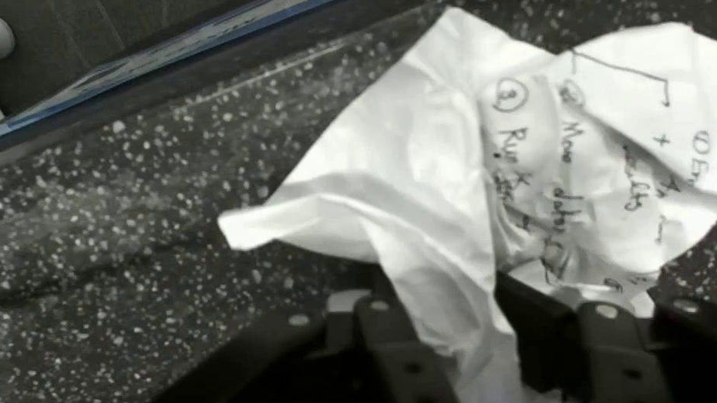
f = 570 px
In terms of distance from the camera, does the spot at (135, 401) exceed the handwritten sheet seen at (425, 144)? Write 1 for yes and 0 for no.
1
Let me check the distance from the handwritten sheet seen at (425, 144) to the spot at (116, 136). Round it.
About 8 cm.
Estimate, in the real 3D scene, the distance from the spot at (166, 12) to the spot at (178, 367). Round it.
About 92 cm.
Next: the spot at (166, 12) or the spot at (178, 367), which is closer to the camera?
The spot at (178, 367).
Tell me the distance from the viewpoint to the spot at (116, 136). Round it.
About 15 cm.
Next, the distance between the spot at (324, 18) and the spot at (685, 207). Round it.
About 10 cm.
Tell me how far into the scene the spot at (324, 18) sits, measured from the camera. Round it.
About 15 cm.
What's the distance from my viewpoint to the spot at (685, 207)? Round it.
About 13 cm.
